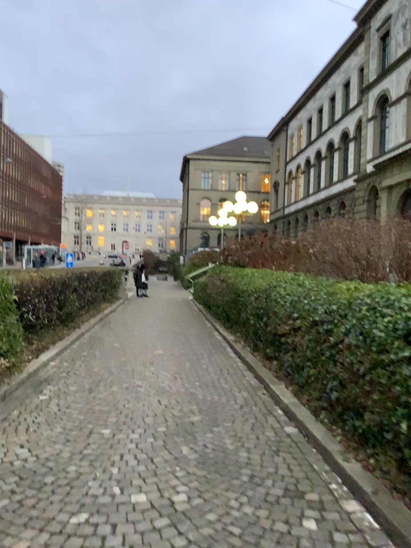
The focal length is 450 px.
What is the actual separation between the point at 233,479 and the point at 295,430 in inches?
44.2

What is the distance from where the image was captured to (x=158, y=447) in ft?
11.7

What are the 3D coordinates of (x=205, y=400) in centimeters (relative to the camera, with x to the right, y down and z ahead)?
(1, 140, 480)

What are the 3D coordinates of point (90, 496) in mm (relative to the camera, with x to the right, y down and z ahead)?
(-711, 1416, 2807)

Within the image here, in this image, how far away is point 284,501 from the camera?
2803mm

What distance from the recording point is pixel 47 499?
279 centimetres

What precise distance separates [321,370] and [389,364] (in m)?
1.16

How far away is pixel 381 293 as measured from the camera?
421cm

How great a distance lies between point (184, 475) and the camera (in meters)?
3.10

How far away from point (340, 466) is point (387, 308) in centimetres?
133

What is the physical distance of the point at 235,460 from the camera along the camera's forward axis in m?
3.36

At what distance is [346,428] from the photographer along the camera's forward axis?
3.57 m

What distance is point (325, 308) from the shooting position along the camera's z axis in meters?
4.64

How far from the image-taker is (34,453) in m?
3.45

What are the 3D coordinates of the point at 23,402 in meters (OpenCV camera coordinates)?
(-1.89, 1.40, 4.73)
